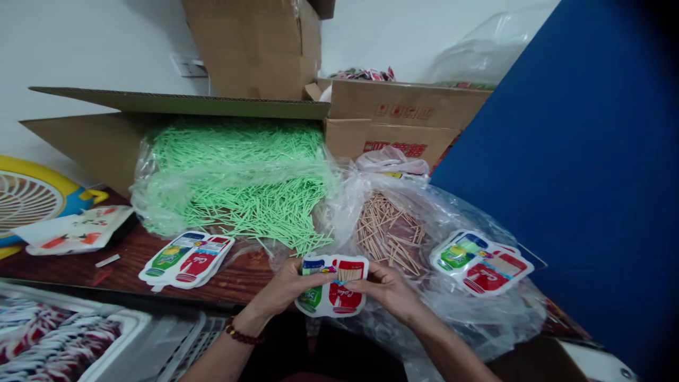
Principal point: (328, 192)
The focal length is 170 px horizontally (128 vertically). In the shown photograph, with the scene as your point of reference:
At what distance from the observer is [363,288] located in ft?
0.81

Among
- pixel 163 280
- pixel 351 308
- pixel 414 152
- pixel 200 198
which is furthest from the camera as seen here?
pixel 414 152

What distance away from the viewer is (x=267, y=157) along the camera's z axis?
20.26 inches

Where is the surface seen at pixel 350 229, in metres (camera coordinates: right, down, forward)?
(0.054, 0.120, 0.406)

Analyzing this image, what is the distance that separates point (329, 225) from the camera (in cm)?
45.4

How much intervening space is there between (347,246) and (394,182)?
27.0 centimetres

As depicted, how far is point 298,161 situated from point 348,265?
40.6cm

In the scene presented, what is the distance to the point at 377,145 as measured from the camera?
66.0cm

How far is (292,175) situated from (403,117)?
0.45m

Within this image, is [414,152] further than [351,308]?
Yes

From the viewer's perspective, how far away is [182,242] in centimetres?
38.5

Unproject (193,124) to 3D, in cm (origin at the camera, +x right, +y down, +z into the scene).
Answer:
(-43.4, -28.8, 53.4)

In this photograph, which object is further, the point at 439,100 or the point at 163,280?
the point at 439,100

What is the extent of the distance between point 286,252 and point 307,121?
0.54 metres

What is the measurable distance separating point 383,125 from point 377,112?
6.1cm

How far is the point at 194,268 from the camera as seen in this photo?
0.34 meters

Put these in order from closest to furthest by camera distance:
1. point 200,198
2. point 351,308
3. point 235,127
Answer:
point 351,308, point 200,198, point 235,127

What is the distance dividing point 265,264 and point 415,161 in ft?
1.92

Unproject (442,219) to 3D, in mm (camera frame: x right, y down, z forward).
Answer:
(298, 95, 438)

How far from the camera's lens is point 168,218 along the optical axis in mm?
390

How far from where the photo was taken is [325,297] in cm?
26.4

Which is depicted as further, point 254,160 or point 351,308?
point 254,160

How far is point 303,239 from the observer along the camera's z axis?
1.379 feet
